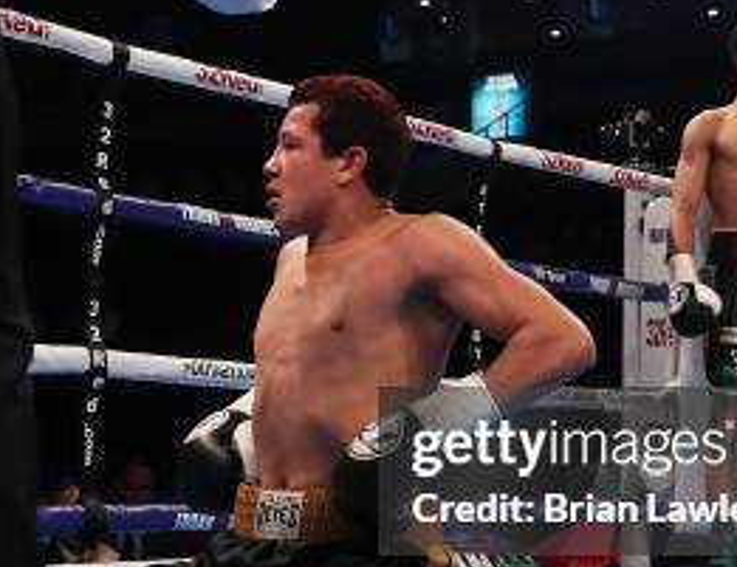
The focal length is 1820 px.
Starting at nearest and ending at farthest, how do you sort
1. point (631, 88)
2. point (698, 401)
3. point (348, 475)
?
1. point (348, 475)
2. point (698, 401)
3. point (631, 88)

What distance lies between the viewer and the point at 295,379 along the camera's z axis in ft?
8.42

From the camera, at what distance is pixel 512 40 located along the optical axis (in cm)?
1747

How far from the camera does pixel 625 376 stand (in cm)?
592

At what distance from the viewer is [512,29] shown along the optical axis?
17497 mm

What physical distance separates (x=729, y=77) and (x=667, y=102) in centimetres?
76

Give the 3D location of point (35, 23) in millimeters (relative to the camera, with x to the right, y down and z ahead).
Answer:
(-636, -497, 3432)

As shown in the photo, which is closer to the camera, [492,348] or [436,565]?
[436,565]

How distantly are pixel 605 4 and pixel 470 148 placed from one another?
12592 mm

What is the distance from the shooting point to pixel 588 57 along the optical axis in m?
17.5

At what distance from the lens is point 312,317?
2.61m

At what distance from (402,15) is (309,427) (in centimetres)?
1547

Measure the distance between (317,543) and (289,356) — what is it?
0.27 m

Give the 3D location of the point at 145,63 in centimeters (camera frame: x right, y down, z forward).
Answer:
(-46, -46, 375)

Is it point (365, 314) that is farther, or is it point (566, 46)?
point (566, 46)

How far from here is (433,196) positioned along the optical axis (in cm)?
977

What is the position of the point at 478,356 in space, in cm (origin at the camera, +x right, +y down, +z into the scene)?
(31, 21, 517)

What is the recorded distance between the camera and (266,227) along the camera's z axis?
4.08 m

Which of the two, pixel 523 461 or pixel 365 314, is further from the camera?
pixel 523 461

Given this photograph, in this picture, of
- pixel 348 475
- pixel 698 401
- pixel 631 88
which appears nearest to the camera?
pixel 348 475

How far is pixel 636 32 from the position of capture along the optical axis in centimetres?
1723

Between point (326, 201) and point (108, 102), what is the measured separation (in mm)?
1201

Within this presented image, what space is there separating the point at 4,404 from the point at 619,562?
15.0 ft
